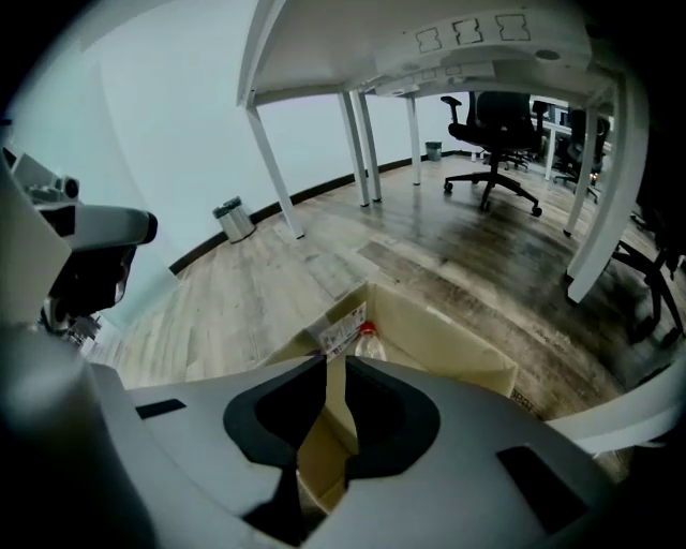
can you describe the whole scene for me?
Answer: it's a fisheye view of an office-like room with pale walls and a wood-look floor, seen from just above an open cardboard box with a clear, red-capped item inside. black gripper fingers are in the foreground, and a white table stands behind the box. there are black office chairs on the right and a couple of small bins along the wall.
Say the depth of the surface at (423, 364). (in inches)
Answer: 11.4in
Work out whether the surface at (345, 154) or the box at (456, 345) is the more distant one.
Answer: The surface at (345, 154)
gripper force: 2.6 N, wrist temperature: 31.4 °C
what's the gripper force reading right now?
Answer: the gripper force is reading 2.6 N.
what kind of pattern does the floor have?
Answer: wood grain planks
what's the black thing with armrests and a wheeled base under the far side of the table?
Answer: an office chair
